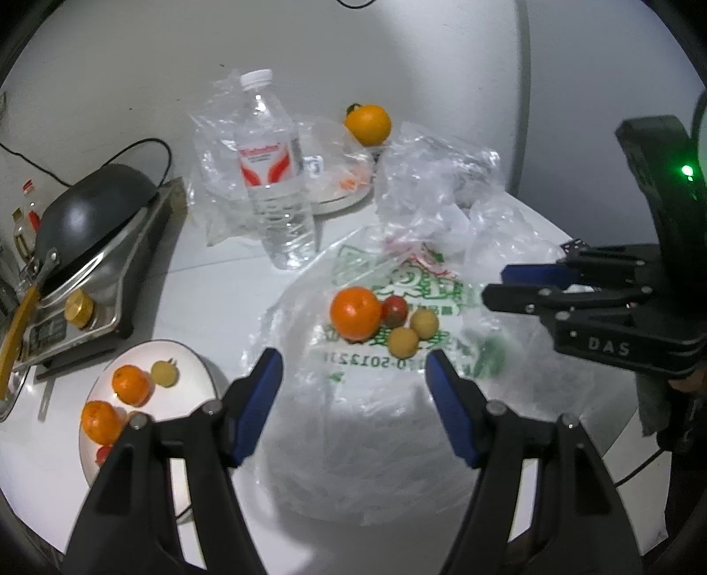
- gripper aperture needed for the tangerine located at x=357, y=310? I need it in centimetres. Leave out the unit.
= 4.2
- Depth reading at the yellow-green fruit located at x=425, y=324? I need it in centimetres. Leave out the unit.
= 21.7
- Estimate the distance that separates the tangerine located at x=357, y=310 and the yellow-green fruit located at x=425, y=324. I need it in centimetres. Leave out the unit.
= 5.8
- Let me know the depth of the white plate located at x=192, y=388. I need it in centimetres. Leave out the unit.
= 19.5
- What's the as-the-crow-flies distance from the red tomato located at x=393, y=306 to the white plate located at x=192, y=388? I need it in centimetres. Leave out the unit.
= 19.3
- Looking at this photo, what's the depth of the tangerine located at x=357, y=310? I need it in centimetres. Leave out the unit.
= 21.5
